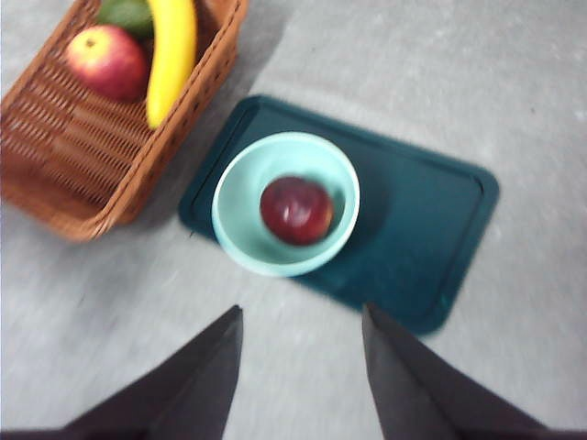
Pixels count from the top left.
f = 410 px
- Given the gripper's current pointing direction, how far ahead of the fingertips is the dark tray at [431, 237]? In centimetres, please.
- 22.1cm along the approach axis.
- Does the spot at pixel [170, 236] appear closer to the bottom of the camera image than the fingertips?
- No.
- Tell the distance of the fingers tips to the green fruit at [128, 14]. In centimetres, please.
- 42.0cm from the fingertips.
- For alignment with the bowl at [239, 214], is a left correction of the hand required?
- Yes
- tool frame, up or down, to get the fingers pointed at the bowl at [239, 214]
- It's down.
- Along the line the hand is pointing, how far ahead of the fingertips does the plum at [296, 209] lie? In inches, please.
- 8.0in in the pointing direction.
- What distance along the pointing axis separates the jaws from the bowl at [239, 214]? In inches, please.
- Approximately 9.3in.
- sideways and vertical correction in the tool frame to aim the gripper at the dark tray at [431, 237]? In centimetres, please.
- Go 11.2cm to the right and 7.2cm down.
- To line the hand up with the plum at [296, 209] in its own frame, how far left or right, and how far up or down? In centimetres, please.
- Go 0.4cm to the left and 3.9cm down.
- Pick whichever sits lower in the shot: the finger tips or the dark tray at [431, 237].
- The finger tips are lower in the shot.
